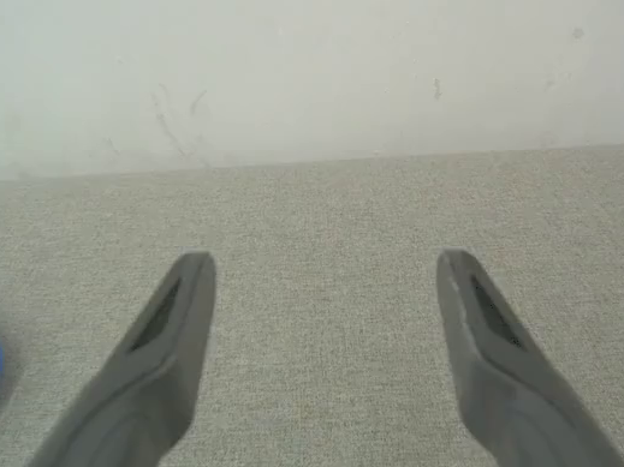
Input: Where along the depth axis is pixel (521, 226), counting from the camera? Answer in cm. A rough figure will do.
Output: Depth: 35 cm.
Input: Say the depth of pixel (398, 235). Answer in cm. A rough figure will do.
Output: Roughly 35 cm from the viewpoint.
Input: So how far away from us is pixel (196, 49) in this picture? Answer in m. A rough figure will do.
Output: I'd say 0.55 m.
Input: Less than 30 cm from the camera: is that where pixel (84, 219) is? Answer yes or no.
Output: No.
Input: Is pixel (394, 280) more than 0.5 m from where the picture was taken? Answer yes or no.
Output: No.
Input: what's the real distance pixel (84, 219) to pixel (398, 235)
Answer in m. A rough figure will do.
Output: I'd say 0.21 m.
